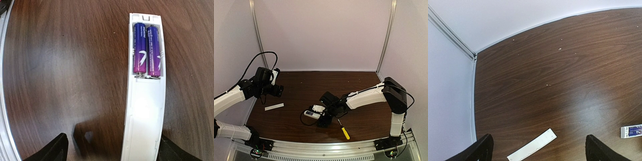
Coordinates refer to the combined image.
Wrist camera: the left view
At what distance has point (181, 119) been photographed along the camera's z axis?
0.302 ft

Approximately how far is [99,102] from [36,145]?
0.10 meters

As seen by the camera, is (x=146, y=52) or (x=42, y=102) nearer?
(x=146, y=52)

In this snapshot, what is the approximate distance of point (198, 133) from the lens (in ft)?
0.28

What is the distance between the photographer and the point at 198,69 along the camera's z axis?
96 mm

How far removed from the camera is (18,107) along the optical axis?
0.374 feet

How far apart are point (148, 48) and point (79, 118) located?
0.09 metres

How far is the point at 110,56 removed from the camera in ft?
0.35

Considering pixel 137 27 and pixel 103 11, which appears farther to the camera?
pixel 103 11

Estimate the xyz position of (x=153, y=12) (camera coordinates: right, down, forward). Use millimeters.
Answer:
(52, -78, 109)

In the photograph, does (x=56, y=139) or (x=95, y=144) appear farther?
(x=95, y=144)

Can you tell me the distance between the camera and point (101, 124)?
10.1cm

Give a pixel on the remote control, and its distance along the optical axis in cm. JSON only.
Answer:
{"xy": [145, 107], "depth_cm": 7.7}

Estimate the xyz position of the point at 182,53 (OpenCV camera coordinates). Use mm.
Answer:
(78, -28, 100)

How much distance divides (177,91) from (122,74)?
0.06 m

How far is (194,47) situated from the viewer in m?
0.10

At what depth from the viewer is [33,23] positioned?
0.419 feet

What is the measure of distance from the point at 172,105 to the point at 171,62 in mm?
42
